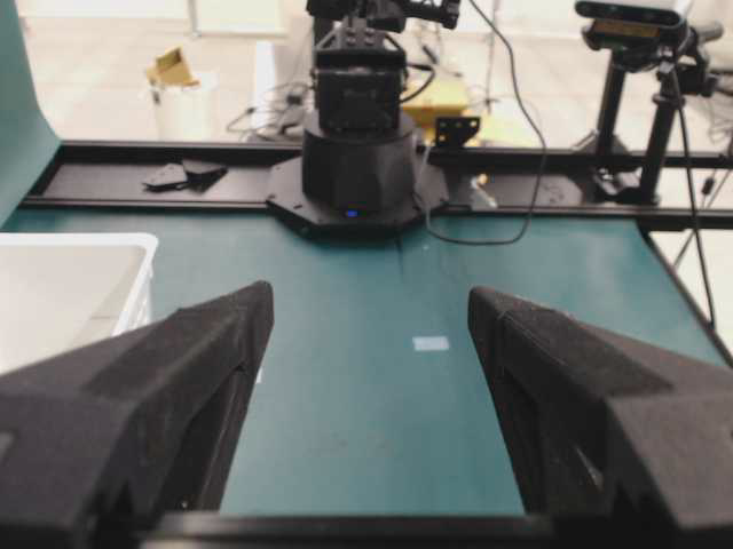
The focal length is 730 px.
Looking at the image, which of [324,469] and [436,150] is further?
[436,150]

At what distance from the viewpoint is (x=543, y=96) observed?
3.82 m

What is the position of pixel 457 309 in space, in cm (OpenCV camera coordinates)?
(9.7, 3.7, 68.4)

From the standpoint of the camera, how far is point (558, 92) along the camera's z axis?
152.93 inches

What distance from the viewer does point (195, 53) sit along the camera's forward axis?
4.41 meters

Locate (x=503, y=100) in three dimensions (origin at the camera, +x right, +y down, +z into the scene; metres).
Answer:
(0.736, -0.837, 3.591)

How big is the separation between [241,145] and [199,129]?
2.13 meters

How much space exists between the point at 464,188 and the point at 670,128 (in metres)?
0.25

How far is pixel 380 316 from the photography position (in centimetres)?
67.3

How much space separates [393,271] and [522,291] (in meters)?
0.13

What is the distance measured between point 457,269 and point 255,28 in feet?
14.20

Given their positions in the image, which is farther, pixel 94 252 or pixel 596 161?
pixel 596 161

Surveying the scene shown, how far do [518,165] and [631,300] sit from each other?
1.048 ft

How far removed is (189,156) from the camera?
0.99 m

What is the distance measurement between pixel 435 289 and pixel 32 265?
0.36 m

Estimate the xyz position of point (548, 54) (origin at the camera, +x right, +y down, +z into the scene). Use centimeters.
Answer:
(121.0, -134.6, 453.9)

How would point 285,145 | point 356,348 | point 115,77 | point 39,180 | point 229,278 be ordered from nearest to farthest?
point 356,348
point 229,278
point 39,180
point 285,145
point 115,77

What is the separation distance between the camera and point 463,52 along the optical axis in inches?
174.54

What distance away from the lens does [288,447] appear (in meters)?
0.53

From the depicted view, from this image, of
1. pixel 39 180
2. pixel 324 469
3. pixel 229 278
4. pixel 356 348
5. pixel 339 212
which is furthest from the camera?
pixel 39 180

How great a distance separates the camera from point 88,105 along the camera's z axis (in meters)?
3.69

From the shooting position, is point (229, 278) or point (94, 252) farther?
point (229, 278)

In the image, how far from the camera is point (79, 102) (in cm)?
374.6
